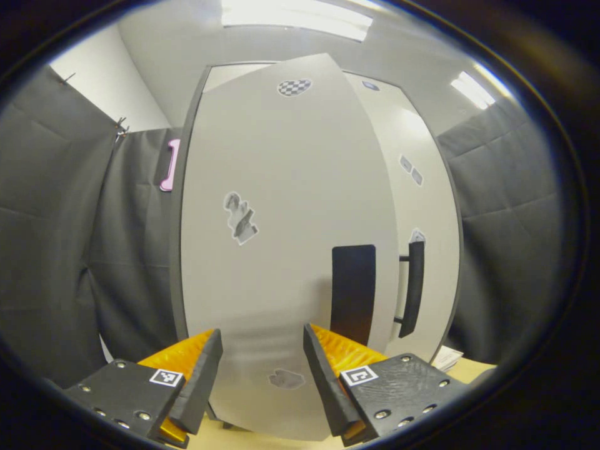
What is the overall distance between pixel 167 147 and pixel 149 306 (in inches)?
35.81

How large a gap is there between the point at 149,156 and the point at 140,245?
21.34 inches

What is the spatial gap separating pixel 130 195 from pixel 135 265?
38.4cm

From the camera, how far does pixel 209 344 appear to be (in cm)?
10.7

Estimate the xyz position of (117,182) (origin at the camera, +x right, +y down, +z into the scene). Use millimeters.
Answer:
(-876, -254, 652)

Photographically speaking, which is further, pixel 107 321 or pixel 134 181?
pixel 134 181

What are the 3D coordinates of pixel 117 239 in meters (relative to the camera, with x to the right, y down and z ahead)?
(-0.777, 0.068, 0.596)

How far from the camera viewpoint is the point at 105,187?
24.21 inches

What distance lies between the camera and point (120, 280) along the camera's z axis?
556 millimetres

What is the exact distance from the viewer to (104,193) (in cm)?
60.8

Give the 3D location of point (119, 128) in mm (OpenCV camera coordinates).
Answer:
(-1067, -715, 708)

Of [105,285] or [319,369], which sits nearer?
[319,369]

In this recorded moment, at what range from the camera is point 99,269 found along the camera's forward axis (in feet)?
1.683

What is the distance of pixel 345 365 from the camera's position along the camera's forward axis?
0.272 ft

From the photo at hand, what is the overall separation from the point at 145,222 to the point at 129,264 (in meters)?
0.224

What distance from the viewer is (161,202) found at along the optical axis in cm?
72.9

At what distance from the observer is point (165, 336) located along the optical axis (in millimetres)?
590

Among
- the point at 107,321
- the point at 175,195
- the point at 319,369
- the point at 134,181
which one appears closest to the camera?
the point at 319,369

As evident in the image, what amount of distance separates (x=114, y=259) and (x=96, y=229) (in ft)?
0.662

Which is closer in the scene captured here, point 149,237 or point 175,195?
point 175,195

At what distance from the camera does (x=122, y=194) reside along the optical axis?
0.655m

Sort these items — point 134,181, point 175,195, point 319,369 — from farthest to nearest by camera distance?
1. point 134,181
2. point 175,195
3. point 319,369

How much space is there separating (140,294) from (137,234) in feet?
0.984
